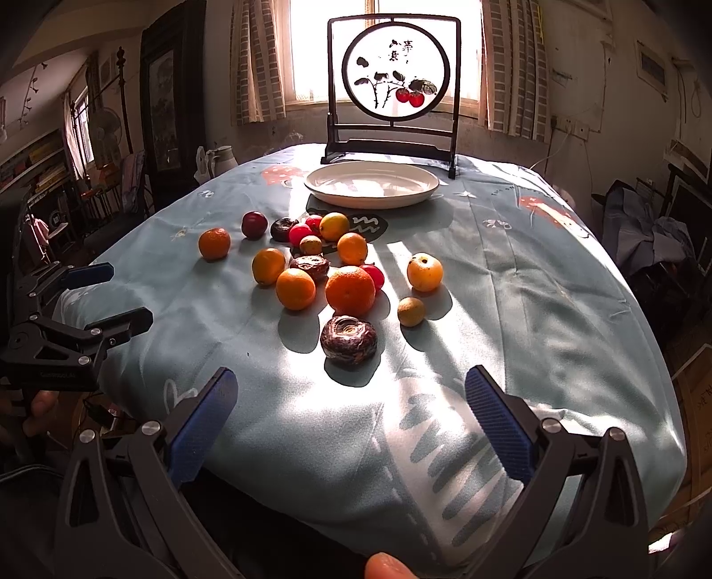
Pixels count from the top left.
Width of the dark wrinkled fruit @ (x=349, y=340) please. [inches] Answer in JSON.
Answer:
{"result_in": 2}
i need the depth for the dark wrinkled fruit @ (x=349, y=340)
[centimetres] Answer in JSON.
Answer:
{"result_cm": 20}
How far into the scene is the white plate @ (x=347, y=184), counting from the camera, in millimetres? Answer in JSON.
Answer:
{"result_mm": 538}
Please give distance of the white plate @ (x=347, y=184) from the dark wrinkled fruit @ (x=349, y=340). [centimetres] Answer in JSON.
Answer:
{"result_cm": 42}
